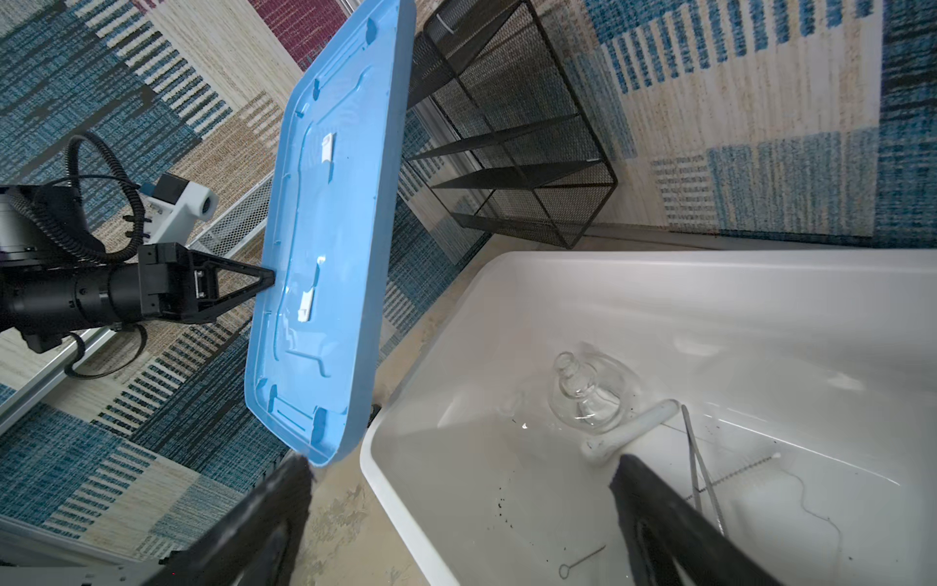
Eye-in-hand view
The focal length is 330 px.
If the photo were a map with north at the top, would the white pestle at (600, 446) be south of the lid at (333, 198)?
Yes.

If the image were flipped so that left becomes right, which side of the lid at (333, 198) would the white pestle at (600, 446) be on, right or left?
Left.

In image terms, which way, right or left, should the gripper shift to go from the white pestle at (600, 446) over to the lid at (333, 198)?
Left.

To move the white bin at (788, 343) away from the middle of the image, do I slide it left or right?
Right.

